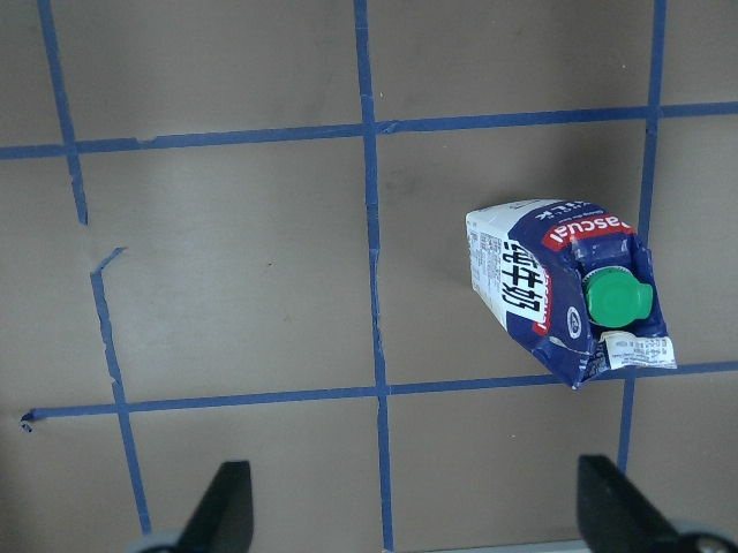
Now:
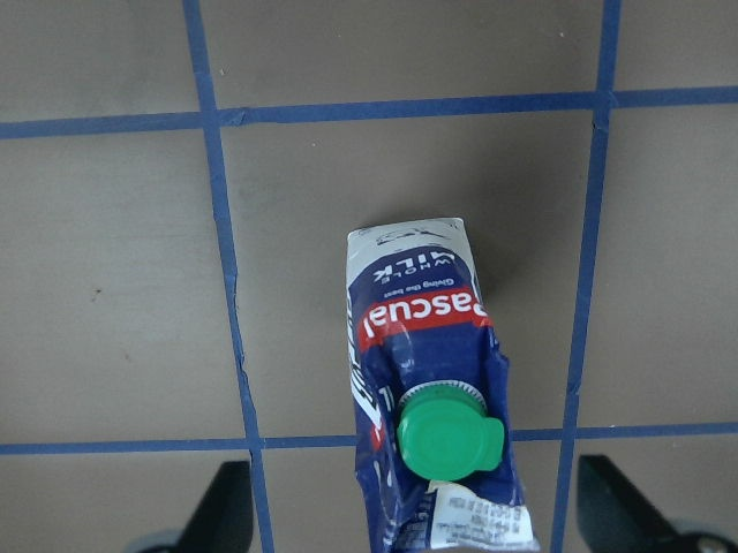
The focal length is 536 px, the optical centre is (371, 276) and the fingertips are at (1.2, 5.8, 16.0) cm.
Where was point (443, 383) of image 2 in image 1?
[610, 267]
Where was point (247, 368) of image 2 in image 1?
[381, 325]
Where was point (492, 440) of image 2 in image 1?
[646, 297]
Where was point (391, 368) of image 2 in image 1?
[576, 260]
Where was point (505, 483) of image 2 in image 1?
[654, 325]
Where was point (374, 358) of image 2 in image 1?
[565, 255]
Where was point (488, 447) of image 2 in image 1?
[643, 302]
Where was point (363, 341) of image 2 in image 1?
[555, 245]
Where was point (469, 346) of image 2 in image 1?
[623, 245]
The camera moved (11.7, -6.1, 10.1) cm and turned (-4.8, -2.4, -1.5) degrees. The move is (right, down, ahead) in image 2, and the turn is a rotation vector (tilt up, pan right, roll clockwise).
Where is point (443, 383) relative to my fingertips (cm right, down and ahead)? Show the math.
Match in image 1: (610, 267)
Lens distortion: small
With the camera's turn undone = (610, 267) rotated by (4.8, 2.4, 1.5) degrees = (639, 228)
Disparity in x = 639 - 443 = 196 px
Pixels from centre = 639 - 371 = 268 px
Depth = (focal length * move right - pixels from centre * move ahead) / disparity = (536 * 11.7 - 268 * 10.1) / 196 = (6271.2 - 2706.8) / 196 = 3564.4 / 196 = 18.2 cm
Right of the camera = (x - centre x) * depth / focal length = (443 - 371) * 18.2 / 536 = 2.4 cm
Down from the camera = (y - centre y) * depth / focal length = (383 - 276) * 18.2 / 536 = 3.6 cm
Offset = (right, down, depth) - fingertips = (2.4, 3.6, 18.2) - (1.2, 5.8, 16.0) = (1.2, -2.2, 2.2) cm
Between the fingers? no
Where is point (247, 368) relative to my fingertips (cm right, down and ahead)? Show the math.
Match in image 1: (381, 325)
Lens distortion: small
With the camera's turn undone = (381, 325) rotated by (4.8, 2.4, 1.5) degrees = (403, 281)
Disparity in x = 403 - 247 = 156 px
Pixels from centre = 403 - 371 = 32 px
Depth = (focal length * move right - pixels from centre * move ahead) / disparity = (536 * 11.7 - 32 * 10.1) / 156 = (6271.2 - 323.2) / 156 = 5948 / 156 = 38.1 cm
Right of the camera = (x - centre x) * depth / focal length = (247 - 371) * 38.1 / 536 = -8.8 cm
Down from the camera = (y - centre y) * depth / focal length = (368 - 276) * 38.1 / 536 = 6.5 cm
Offset = (right, down, depth) - fingertips = (-8.8, 6.5, 38.1) - (1.2, 5.8, 16.0) = (-10.0, 0.7, 22.1) cm
Between the fingers? no
